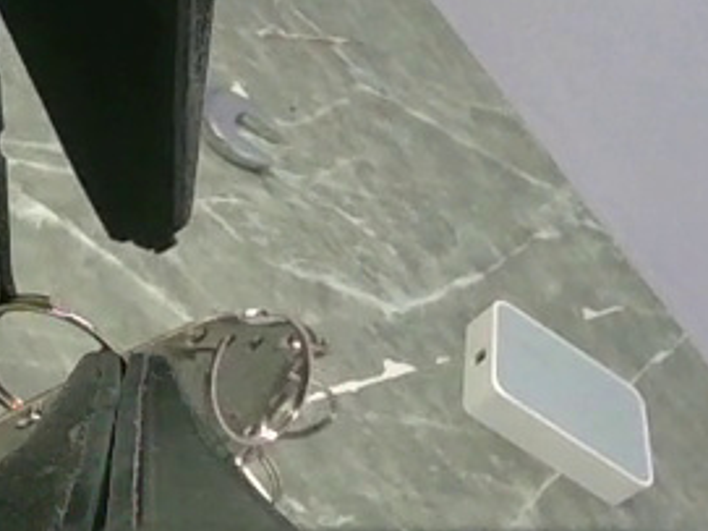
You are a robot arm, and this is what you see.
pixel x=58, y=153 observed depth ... 49.6 cm
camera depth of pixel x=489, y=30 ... 83.8 cm
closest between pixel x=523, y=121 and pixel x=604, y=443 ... pixel x=604, y=443
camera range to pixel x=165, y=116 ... 16.1 cm
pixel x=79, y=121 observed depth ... 17.0 cm
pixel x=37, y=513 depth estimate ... 8.7 cm
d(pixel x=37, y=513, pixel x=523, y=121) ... 75.7 cm
